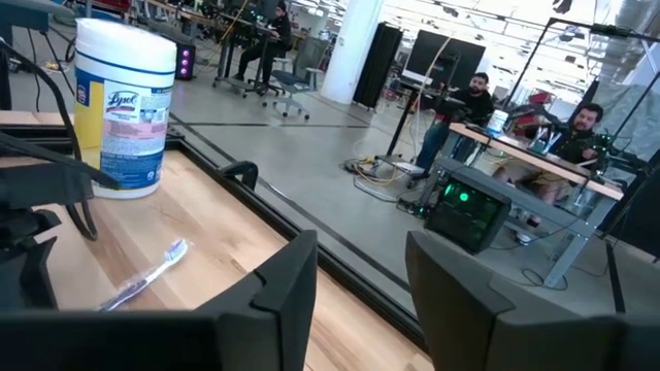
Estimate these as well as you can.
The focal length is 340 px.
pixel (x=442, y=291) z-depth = 3.1 inches
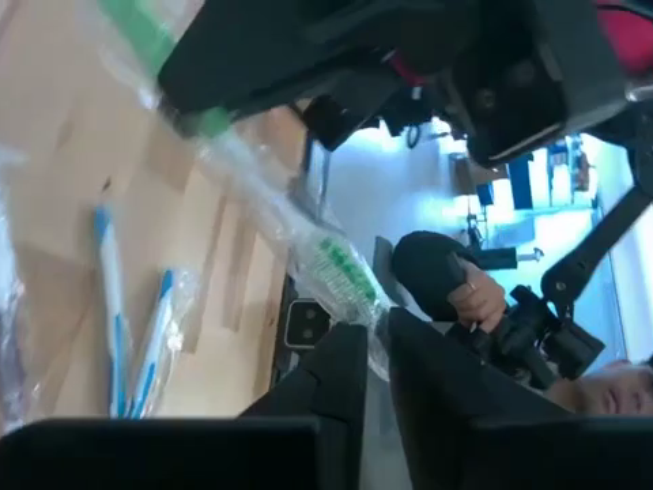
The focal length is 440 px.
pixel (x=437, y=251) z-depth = 32.4 inches
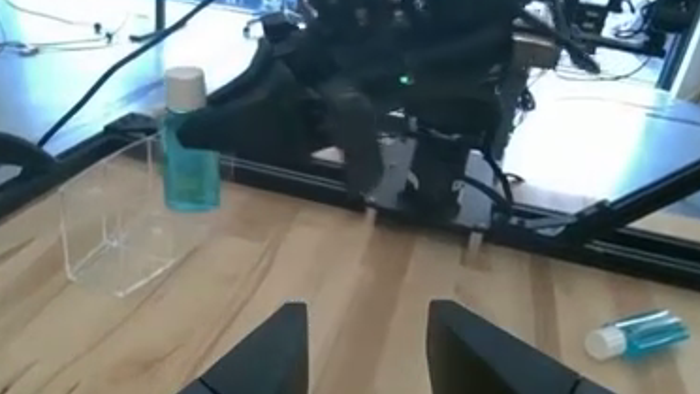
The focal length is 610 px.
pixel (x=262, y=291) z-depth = 19.4 inches
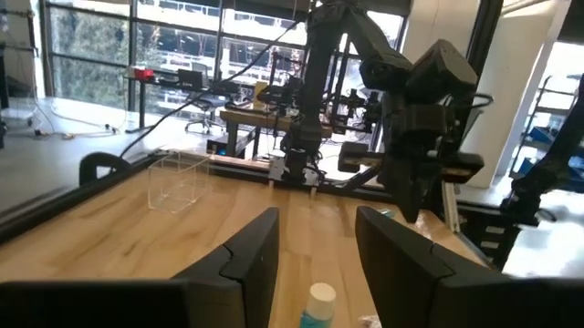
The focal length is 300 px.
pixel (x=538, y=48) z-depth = 142.0 inches
